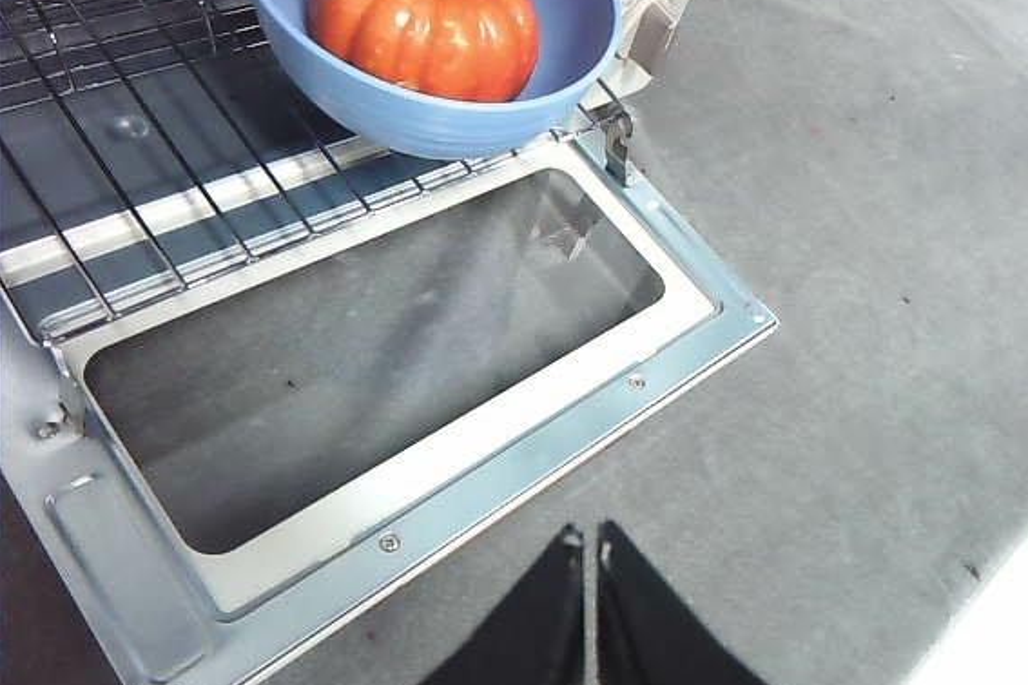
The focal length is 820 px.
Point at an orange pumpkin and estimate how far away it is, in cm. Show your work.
Location: (416, 0)
Endpoints: (310, 8), (533, 8)
Apparent size = 533 - 310 = 223 px
Real size: about 8.1 cm
Distance = focal length * real size / apparent size = 820 * 8.1 / 223 = 29.8 cm
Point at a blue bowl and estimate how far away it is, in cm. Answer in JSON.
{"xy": [575, 0], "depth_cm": 34.0}
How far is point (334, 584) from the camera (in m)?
0.268
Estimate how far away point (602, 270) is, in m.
0.425
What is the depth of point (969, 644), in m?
0.373
